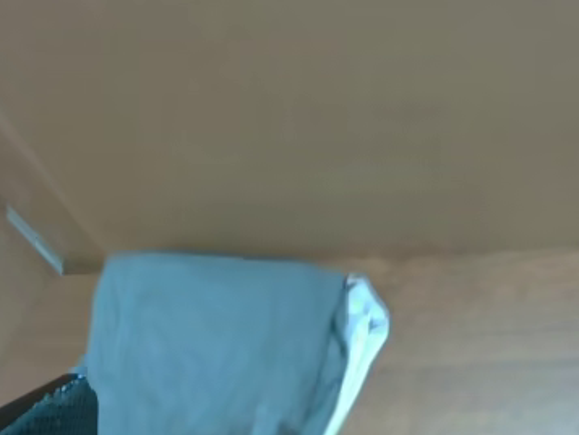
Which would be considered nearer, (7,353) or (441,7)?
(441,7)

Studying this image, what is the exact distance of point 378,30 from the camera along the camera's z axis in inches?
18.08

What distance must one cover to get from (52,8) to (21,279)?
0.423 metres

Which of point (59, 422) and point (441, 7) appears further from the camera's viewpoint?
point (441, 7)

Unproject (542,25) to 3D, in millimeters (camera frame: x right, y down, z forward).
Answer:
(221, -168, 438)

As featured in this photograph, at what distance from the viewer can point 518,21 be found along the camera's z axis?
43.8 centimetres

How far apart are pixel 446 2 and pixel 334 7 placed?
9.5 centimetres

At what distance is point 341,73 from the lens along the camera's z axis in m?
0.496

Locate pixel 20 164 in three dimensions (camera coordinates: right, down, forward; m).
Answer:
(-0.305, -0.060, 0.638)

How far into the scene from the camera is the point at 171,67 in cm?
51.2

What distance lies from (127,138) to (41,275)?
32.8cm

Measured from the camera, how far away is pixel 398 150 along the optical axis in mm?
562

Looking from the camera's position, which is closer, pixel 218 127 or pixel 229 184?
pixel 218 127

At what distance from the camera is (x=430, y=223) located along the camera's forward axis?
2.126 feet

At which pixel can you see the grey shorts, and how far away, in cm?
[210, 364], 54.1 cm

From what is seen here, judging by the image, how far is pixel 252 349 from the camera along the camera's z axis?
0.536 m

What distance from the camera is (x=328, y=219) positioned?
660mm

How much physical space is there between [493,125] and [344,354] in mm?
286
